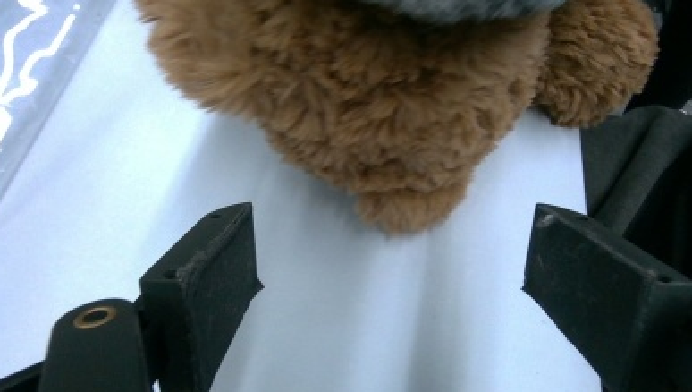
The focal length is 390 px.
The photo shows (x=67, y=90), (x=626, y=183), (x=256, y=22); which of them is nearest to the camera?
(x=256, y=22)

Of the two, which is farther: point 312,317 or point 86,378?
point 312,317

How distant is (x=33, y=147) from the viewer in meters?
0.223

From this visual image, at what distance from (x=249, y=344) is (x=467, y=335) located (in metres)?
0.094

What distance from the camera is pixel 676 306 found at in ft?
0.208

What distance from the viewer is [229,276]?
0.263 feet

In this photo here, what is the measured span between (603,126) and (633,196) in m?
0.079

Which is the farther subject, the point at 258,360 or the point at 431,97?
the point at 258,360

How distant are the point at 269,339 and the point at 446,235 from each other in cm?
9.3

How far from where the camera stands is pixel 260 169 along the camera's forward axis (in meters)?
0.206

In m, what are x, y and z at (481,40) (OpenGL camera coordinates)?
(0.037, 0.043, -0.106)

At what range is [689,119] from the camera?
31.5 centimetres

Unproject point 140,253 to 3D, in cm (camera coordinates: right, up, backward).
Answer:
(-10.0, -2.8, -19.1)

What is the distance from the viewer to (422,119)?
4.49 inches

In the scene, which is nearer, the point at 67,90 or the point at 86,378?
the point at 86,378

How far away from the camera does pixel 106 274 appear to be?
187 millimetres

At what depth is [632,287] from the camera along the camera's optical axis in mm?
66

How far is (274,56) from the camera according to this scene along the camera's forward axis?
0.108 m

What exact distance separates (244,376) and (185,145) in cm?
12.5

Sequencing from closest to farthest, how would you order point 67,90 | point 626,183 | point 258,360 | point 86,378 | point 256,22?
1. point 86,378
2. point 256,22
3. point 258,360
4. point 67,90
5. point 626,183

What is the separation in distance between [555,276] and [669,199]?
0.249 meters

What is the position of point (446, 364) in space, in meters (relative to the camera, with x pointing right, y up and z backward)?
(0.041, -0.070, -0.158)
